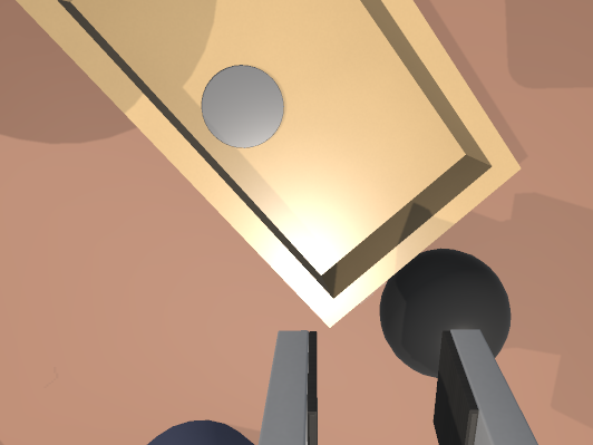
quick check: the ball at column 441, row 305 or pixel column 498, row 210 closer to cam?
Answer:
The ball at column 441, row 305.
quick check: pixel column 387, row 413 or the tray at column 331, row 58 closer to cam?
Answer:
The tray at column 331, row 58.
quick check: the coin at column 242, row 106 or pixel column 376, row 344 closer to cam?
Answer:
The coin at column 242, row 106.
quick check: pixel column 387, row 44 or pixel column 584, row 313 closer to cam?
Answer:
Pixel column 387, row 44.
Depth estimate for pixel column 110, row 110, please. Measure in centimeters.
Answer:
Pixel column 110, row 110 sits about 16.9 centimetres away.
